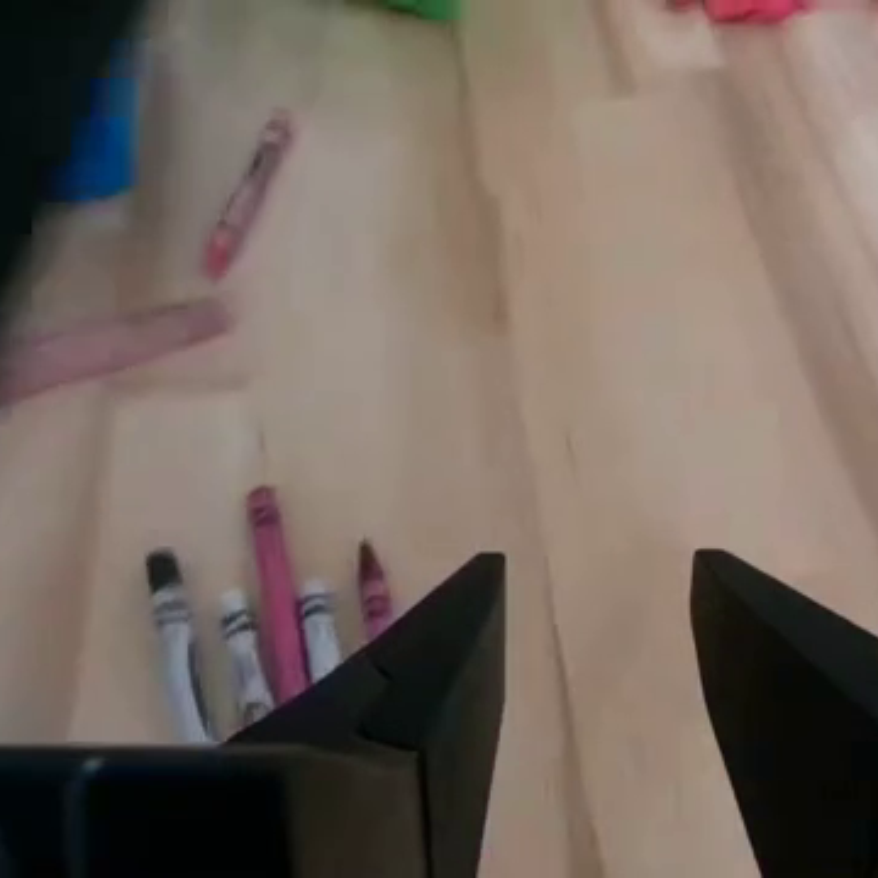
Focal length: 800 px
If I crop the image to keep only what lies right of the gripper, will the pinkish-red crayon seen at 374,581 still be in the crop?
No

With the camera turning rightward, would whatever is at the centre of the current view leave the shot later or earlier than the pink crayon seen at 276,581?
Later

